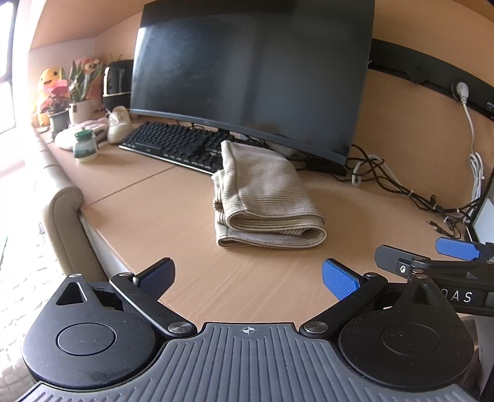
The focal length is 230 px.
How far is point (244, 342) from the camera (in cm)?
5.4
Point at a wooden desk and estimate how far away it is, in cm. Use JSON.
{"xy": [172, 223], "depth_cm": 38.4}
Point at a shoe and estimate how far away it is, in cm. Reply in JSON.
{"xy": [119, 124], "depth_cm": 74.0}
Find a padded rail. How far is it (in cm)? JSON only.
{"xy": [58, 204], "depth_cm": 35.4}
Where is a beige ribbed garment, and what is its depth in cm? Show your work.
Position in the image: (266, 198)
Opposite edges: (214, 193), (309, 196)
Apparent size = sqrt((309 - 214)**2 + (196 - 193)**2) = 95 px
Real size ~ 15.5 cm
Depth = focal length * real size / apparent size = 230 * 15.5 / 95 = 37.5 cm
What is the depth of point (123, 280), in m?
0.087
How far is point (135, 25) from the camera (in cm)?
90.2
